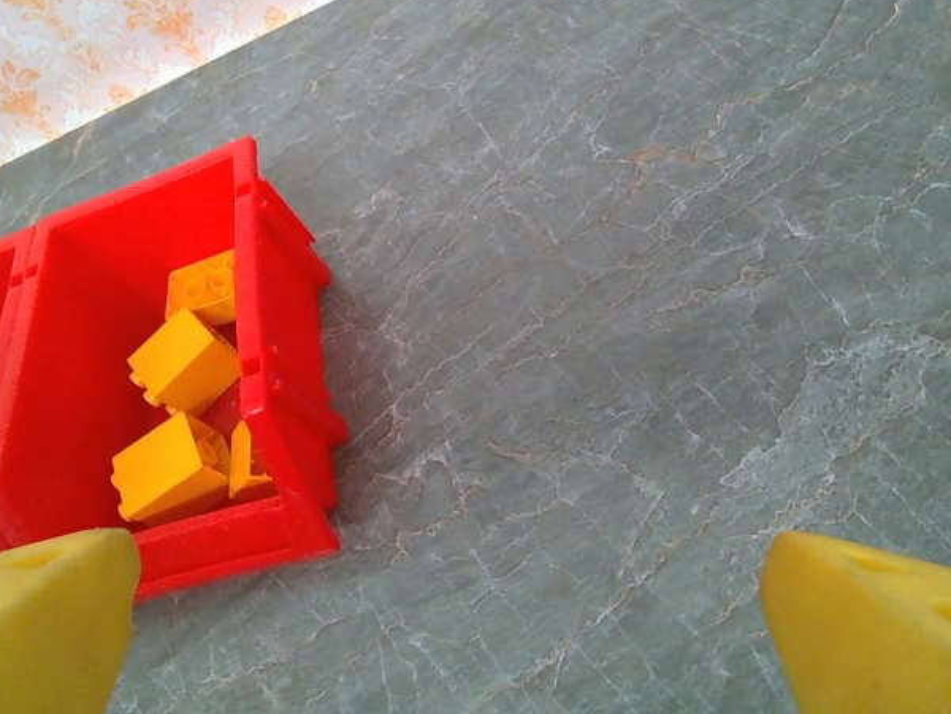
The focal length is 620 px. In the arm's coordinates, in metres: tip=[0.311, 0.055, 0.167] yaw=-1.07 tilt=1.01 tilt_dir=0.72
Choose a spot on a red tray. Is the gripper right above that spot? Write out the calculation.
Red tray: at (65, 408)
Going straight down, the gripper lands at: (594, 630)
Error right in the picture: about -0.210 m
Error up in the picture: about 0.089 m
Picture right, in the arm's axes = (cos(yaw), sin(yaw)) = (cos(-1.07), sin(-1.07)) = (0.480, -0.877)
Picture up, in the arm's axes = (-sin(yaw), cos(yaw)) = (0.877, 0.480)
Move = error right * picture right + error up * picture up = -0.210 * (0.480, -0.877) + 0.089 * (0.877, 0.480) = (-0.023, 0.227) m
Goal = tip + move = (0.311, 0.055) + (-0.023, 0.227) = (0.288, 0.282) m
Length of the move = sqrt((-0.023)^2 + 0.227^2) = 0.228 m
Lined up (within 0.02 m)? 0.228 >= 0.02, so no
